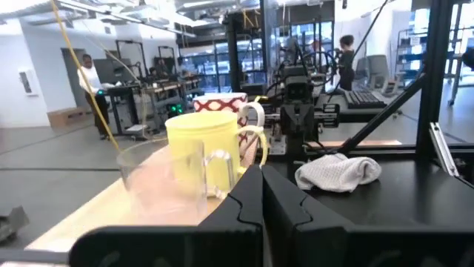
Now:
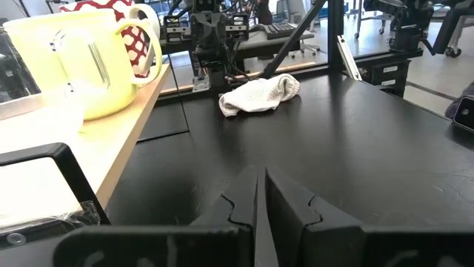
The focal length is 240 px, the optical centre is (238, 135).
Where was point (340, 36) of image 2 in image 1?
[433, 123]
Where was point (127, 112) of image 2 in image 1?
hidden
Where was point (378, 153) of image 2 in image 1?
out of view
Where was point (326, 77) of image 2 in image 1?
[412, 164]
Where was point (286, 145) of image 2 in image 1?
hidden
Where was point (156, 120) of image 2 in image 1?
hidden
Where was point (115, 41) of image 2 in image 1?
[234, 141]
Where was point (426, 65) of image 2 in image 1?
out of view
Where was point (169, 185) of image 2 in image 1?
hidden
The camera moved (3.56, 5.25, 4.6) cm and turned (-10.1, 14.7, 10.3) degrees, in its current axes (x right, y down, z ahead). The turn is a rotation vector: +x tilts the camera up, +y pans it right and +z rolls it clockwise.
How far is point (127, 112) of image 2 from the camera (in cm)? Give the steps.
Same point in image 1: hidden, so can't triangulate
Depth by eye ≈ 23.5 cm
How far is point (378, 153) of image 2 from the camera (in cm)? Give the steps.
Same point in image 1: out of view, so can't triangulate
Depth by eye ≈ 35.0 cm
